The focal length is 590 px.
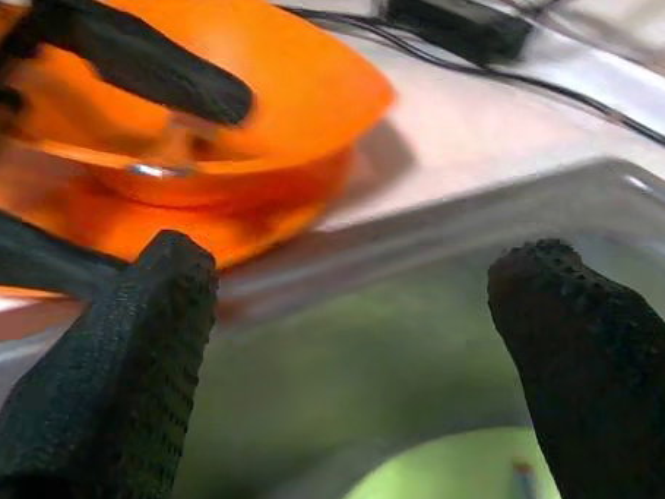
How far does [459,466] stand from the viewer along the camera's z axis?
1.234 feet

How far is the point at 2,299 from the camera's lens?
216 mm

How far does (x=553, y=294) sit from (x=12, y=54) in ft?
0.57

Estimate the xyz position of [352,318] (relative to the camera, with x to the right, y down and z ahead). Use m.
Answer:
(0.010, 0.032, 0.275)

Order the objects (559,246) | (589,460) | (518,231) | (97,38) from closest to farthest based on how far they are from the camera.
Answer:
(589,460) → (559,246) → (97,38) → (518,231)

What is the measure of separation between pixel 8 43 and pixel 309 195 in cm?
13.9

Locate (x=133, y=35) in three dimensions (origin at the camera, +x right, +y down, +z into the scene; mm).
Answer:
(-66, -71, 187)

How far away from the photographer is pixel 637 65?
1.440 ft

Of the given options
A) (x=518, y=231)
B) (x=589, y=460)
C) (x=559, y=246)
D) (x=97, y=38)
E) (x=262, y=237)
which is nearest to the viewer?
(x=589, y=460)

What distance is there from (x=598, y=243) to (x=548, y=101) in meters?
0.17

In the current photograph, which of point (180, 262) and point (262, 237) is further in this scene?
point (262, 237)

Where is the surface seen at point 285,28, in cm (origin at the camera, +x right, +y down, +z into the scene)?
(-2.7, -12.8, 32.9)

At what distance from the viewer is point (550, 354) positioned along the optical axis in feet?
0.27

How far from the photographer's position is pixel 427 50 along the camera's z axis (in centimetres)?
50.3

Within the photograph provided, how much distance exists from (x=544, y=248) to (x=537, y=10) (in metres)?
0.45

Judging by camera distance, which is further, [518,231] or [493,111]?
[493,111]

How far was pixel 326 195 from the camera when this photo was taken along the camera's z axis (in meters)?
0.28

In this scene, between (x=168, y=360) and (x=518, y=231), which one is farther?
(x=518, y=231)

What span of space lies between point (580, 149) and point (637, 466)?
370 mm

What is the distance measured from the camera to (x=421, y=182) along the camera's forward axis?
34.2 cm

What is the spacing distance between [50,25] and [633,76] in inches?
16.19

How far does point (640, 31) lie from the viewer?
0.43 metres

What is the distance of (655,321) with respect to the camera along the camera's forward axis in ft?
0.24
